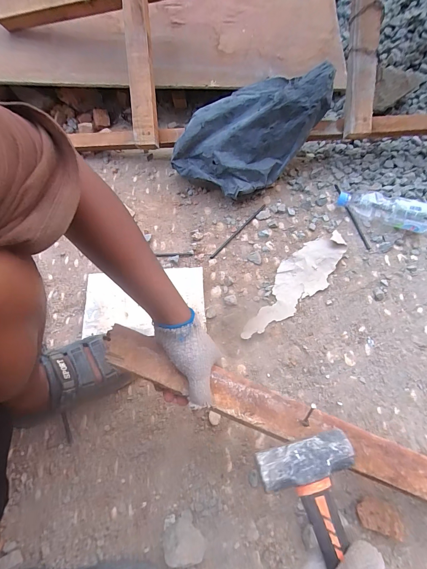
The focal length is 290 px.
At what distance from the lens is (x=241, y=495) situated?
48.2cm

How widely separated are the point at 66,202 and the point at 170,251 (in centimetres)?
46.4

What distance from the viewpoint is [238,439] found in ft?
1.72

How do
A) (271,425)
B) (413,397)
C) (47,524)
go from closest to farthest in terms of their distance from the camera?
1. (271,425)
2. (47,524)
3. (413,397)

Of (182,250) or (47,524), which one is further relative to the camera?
(182,250)

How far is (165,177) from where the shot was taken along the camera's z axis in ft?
2.70

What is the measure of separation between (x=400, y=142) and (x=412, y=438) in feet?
2.46

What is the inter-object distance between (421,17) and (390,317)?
0.90 metres

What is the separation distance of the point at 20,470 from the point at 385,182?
1022 millimetres

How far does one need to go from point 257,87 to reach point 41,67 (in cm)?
72.0

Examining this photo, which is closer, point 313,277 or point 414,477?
point 414,477

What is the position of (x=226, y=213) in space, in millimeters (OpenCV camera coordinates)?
(33, -184, 750)

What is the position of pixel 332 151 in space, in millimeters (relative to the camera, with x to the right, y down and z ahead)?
(337, -377, 817)

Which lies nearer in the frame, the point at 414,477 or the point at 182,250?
the point at 414,477

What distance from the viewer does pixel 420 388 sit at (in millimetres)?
540

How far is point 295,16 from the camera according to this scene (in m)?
0.92

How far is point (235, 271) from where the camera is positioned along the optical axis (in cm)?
67.6

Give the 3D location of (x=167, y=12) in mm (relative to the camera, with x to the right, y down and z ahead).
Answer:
(-147, -865, 917)

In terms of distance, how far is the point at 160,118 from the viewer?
0.98m

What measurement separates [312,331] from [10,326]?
526 millimetres

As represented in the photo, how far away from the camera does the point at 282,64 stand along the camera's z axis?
2.869 feet

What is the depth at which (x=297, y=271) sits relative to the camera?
650mm

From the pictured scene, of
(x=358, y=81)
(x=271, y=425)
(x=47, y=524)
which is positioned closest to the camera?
(x=271, y=425)
